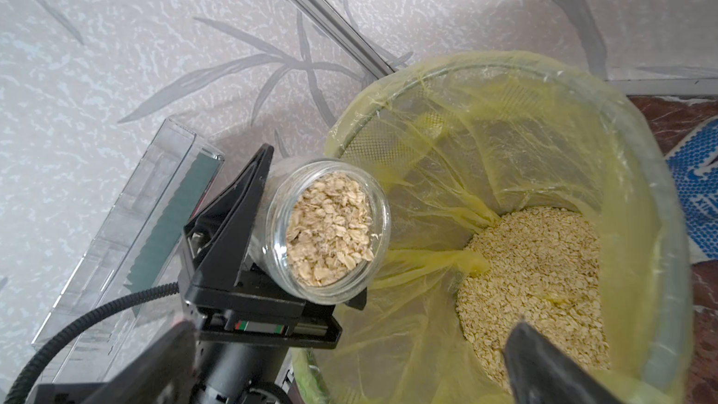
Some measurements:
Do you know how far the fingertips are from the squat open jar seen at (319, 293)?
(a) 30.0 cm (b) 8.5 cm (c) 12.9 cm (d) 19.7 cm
(b)
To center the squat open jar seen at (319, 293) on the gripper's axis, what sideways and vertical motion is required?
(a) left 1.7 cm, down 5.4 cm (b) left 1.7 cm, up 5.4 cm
(a)
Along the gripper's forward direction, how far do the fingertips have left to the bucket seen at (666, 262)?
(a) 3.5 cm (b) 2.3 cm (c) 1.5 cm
(a)
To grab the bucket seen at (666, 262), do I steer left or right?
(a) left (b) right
(b)
